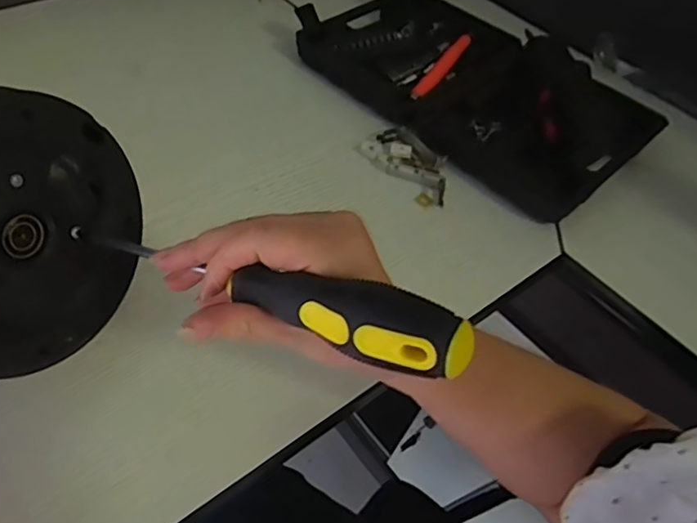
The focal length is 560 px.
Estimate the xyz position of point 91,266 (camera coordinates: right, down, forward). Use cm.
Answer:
(-15.3, 0.3, 31.8)

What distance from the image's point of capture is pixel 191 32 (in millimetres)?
622

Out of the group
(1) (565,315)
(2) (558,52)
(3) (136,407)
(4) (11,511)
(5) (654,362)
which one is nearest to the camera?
(4) (11,511)

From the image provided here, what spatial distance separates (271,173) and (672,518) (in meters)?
0.369

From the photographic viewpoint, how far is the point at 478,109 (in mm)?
595

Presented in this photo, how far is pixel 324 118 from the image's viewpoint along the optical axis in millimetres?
562

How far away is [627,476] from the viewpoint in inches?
12.00

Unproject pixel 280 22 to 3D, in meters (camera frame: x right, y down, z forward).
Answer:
(-0.083, -0.289, 0.665)

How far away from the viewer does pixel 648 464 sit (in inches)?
11.96

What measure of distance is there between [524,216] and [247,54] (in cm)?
33.8

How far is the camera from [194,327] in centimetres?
23.2

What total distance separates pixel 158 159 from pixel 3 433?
10.81 inches

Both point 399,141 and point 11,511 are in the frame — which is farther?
point 399,141

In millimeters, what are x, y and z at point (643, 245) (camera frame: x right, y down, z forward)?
(271, -16, 572)

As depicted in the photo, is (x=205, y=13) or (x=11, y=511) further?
(x=205, y=13)

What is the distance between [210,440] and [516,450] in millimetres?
184

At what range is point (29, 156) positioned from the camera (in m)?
0.277

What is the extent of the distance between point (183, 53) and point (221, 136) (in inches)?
5.55

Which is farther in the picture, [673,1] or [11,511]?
[673,1]

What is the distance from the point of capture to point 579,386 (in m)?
0.370

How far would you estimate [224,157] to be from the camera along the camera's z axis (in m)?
0.511

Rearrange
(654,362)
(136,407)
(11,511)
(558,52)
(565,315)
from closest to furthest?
(11,511)
(136,407)
(654,362)
(565,315)
(558,52)

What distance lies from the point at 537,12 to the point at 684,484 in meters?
0.661
